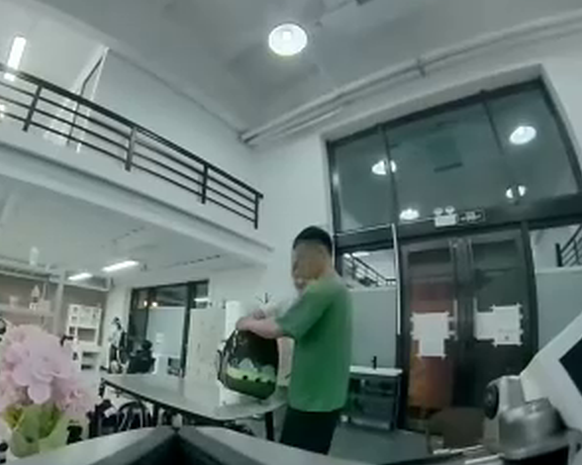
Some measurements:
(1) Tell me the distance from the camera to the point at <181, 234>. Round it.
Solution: About 3.7 m.
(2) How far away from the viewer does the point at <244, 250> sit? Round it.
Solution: About 4.6 m.
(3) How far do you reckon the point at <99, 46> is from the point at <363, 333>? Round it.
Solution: About 5.9 m.
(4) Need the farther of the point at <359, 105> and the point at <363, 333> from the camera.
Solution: The point at <359, 105>.
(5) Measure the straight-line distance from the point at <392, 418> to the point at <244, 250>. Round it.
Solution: About 3.1 m.
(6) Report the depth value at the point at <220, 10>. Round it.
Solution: About 3.9 m.
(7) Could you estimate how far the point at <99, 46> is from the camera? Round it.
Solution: About 3.9 m.
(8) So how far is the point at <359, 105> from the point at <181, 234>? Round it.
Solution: About 3.5 m.
